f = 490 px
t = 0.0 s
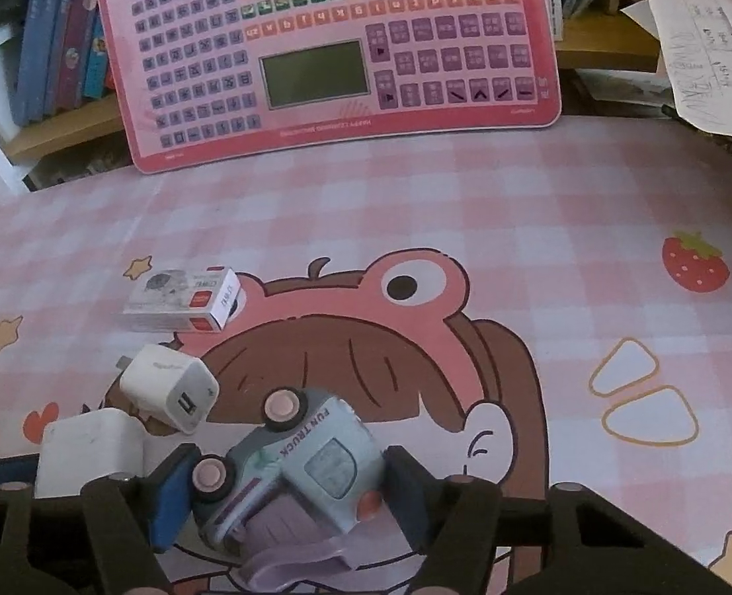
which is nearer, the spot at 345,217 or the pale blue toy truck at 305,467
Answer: The pale blue toy truck at 305,467.
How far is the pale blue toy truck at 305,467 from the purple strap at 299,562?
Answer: 2.5 cm.
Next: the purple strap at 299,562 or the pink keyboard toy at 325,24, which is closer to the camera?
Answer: The purple strap.
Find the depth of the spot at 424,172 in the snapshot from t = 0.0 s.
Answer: 28.5 cm.
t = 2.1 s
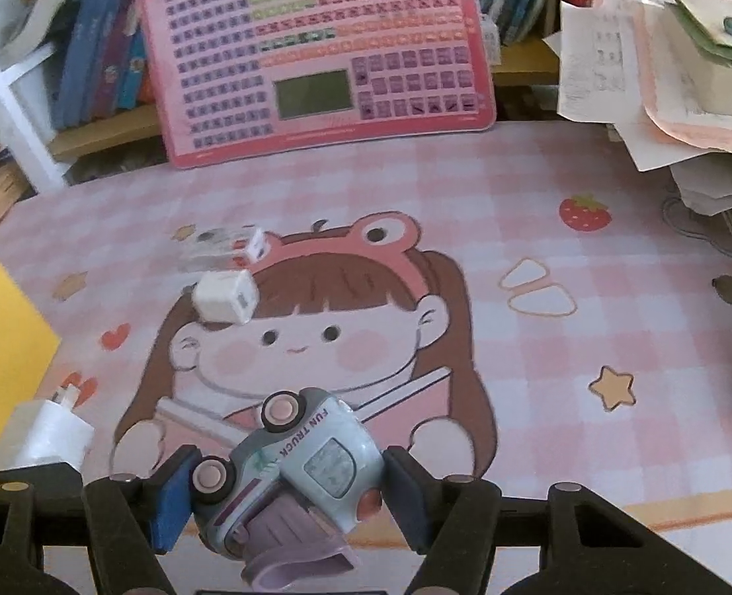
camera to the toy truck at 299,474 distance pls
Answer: 11.9 cm.
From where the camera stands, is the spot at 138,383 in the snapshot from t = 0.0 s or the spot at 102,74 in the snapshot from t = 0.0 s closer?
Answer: The spot at 138,383 in the snapshot from t = 0.0 s.
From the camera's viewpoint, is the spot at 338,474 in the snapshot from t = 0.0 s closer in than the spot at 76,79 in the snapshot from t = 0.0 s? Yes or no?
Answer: Yes.
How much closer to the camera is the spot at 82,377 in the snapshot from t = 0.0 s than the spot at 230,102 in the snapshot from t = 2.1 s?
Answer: 21.0 cm.
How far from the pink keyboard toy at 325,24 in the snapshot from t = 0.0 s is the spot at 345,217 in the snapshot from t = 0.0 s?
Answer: 14.0 cm.
